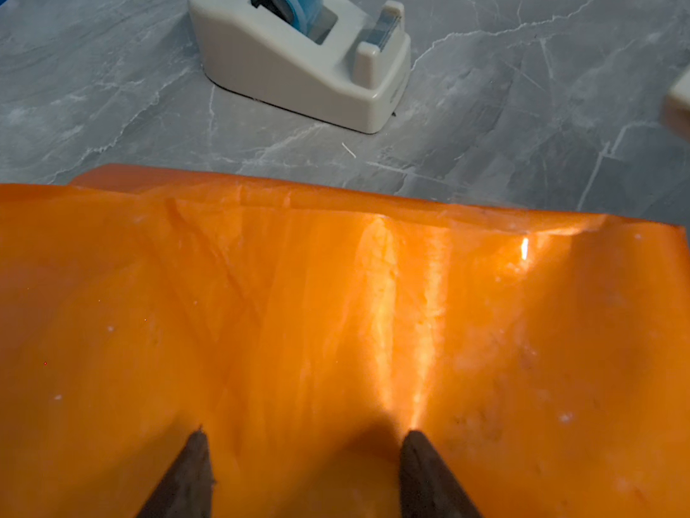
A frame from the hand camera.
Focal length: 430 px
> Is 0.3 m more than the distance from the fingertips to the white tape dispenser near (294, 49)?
yes
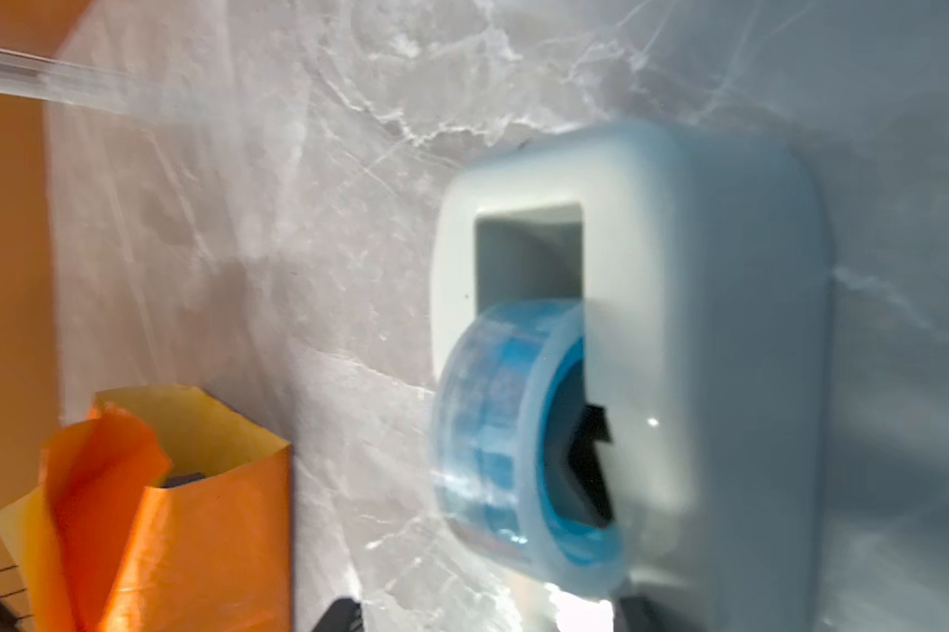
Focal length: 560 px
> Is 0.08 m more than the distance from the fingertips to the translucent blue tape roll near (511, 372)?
yes
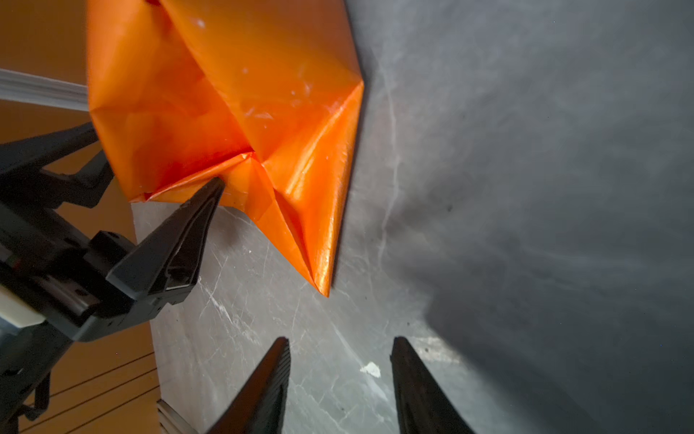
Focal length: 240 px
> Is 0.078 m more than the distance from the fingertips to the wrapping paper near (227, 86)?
no
